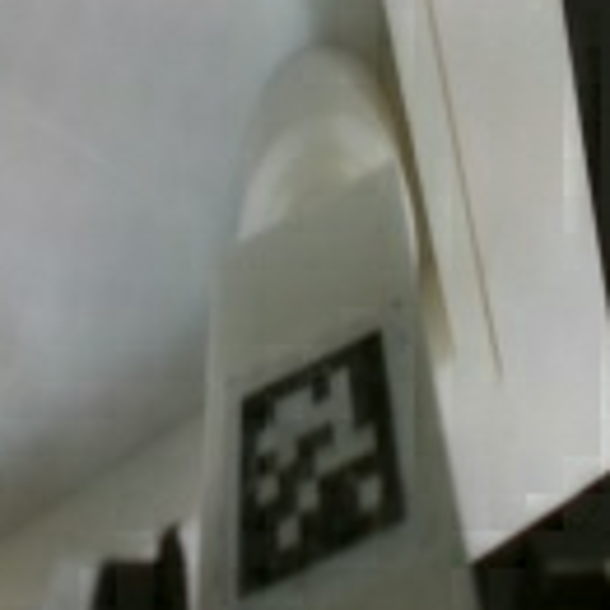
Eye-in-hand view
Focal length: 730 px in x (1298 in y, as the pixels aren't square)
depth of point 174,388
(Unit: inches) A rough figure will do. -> About 7 in from the camera.
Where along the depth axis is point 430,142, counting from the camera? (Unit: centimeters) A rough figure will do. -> Depth: 13 cm.
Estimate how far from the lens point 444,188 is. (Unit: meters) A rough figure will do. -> Its depth is about 0.13 m.
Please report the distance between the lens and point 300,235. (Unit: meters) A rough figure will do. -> 0.10 m.
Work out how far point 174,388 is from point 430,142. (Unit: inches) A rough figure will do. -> My estimate is 3 in.
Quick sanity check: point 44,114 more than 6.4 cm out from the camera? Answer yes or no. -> yes
